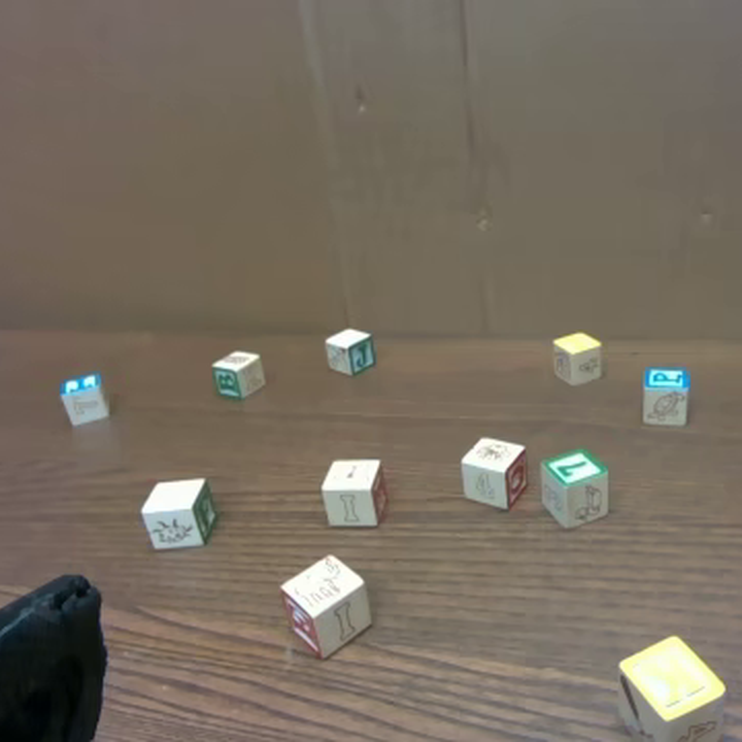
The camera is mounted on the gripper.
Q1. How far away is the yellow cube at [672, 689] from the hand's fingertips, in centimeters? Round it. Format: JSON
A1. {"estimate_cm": 20}

